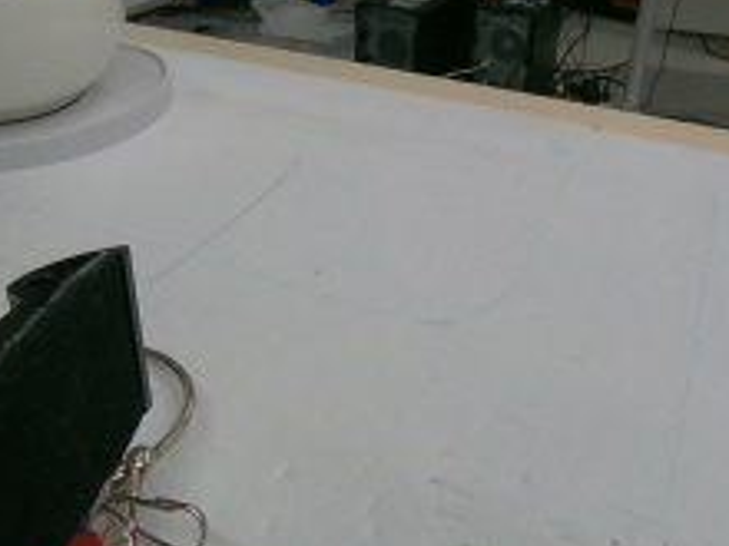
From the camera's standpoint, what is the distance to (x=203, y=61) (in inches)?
19.68

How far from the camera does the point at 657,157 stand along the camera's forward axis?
37.2 cm

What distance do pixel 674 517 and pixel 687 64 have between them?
2.400 meters

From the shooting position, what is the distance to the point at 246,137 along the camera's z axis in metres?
0.399

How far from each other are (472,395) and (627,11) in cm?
266.6

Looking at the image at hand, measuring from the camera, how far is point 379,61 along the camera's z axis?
1674 mm

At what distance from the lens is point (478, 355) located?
10.06 inches

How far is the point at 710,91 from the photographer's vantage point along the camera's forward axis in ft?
6.794

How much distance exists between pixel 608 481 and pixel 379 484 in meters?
0.067

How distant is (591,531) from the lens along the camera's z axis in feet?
0.651

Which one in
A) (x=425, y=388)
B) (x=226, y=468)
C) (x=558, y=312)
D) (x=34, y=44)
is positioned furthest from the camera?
(x=34, y=44)

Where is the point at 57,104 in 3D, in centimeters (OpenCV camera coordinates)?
(-16.3, -9.1, 39.1)

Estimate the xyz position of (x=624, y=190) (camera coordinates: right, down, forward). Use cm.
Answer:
(12.7, -4.0, 34.4)

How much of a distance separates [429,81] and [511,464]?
1.093 ft

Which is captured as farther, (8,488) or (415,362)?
(415,362)

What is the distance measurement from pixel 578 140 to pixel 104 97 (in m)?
0.266

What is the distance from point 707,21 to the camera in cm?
137.1

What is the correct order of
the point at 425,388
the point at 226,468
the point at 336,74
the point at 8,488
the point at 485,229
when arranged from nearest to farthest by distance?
1. the point at 8,488
2. the point at 226,468
3. the point at 425,388
4. the point at 485,229
5. the point at 336,74

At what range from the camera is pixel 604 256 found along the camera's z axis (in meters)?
0.301

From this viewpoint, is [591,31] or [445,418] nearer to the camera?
[445,418]

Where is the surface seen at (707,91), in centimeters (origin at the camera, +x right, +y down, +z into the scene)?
(102.8, -54.5, 207.1)

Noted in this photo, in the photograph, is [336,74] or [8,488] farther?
[336,74]

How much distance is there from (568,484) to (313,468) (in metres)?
0.075
